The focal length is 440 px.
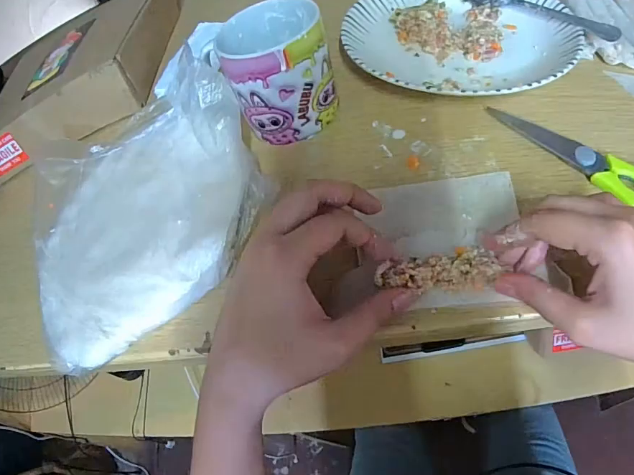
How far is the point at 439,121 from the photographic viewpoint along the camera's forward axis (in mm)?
333

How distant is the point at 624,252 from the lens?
171mm

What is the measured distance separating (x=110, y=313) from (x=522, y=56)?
0.406m

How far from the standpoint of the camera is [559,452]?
53.8 centimetres

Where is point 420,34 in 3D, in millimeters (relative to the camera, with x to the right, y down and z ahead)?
(83, -193, 376)

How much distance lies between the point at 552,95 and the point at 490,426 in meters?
0.525

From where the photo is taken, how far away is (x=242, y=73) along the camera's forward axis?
0.296 m

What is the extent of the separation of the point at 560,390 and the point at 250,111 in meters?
0.627

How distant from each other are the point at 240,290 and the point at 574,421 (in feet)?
3.561

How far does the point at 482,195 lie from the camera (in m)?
0.288

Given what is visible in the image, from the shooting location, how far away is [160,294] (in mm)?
294

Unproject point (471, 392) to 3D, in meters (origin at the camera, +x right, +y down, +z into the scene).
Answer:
(0.245, 0.252, 0.650)

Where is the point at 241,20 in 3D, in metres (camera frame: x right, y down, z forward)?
(-0.071, -0.173, 0.322)

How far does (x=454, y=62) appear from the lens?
36.2 cm

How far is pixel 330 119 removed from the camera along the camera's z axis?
0.357 metres

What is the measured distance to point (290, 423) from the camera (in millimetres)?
717
